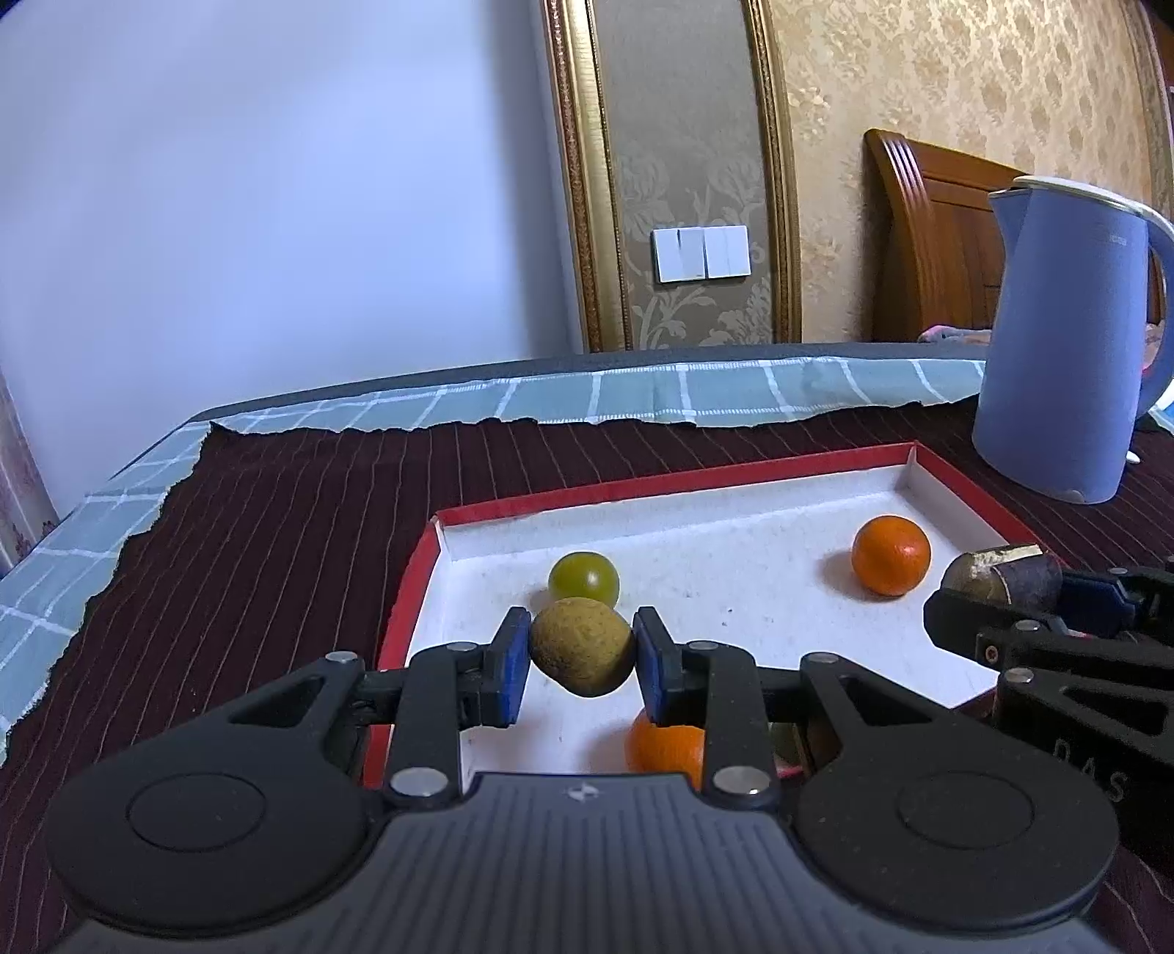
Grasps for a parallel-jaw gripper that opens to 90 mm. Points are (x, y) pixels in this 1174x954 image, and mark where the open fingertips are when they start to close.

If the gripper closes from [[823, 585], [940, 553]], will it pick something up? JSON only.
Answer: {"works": true}

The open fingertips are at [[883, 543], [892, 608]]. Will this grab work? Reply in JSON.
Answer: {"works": true}

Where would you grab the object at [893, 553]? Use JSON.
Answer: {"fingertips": [[831, 564], [941, 578]]}

